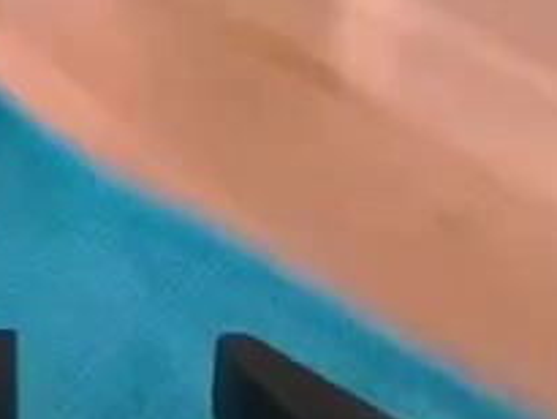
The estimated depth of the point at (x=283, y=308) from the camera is 16.5cm.
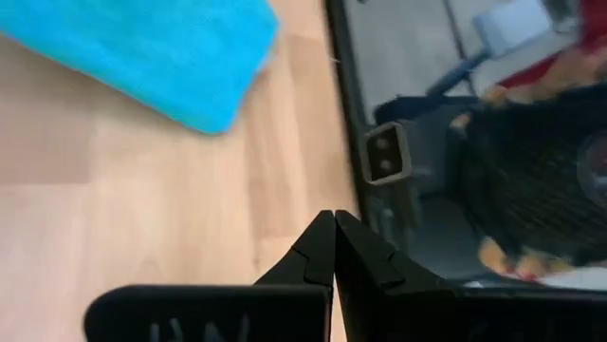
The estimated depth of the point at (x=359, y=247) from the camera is 7.5cm.
